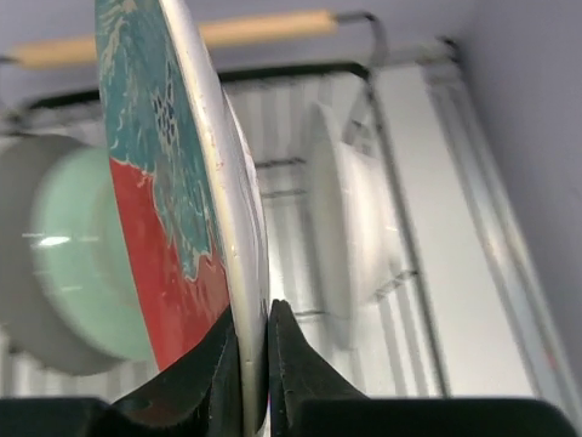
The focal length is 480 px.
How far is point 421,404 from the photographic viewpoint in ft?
0.107

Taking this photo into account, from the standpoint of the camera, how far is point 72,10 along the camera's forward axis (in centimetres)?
48.2

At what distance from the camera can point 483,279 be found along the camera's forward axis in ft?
1.686

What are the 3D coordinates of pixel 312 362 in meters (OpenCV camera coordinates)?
(0.004, 0.028, 0.092)

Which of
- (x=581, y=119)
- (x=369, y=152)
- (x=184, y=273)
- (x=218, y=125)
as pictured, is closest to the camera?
(x=218, y=125)

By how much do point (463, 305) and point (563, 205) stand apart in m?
0.148

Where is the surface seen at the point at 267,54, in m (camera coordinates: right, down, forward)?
(-0.028, -0.190, 0.566)

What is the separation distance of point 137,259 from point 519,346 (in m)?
0.411

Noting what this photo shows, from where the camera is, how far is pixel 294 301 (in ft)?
1.632

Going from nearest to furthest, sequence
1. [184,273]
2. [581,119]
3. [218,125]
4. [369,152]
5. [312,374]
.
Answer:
[312,374] → [218,125] → [184,273] → [581,119] → [369,152]

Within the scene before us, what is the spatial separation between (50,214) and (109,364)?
0.126 metres

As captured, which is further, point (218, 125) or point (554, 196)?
point (554, 196)

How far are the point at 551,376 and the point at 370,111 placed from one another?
1.144ft

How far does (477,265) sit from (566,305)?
4.21 inches

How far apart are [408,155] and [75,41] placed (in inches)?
14.29

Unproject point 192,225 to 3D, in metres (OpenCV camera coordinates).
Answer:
(-0.040, 0.003, 0.194)

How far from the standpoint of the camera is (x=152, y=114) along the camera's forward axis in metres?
0.205

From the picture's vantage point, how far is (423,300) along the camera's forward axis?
0.504 meters

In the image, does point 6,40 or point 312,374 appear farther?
point 6,40

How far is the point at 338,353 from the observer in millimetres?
481

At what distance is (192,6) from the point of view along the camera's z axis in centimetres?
50.4

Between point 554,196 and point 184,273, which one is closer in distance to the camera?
point 184,273

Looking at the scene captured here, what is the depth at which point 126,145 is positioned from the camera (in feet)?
0.805
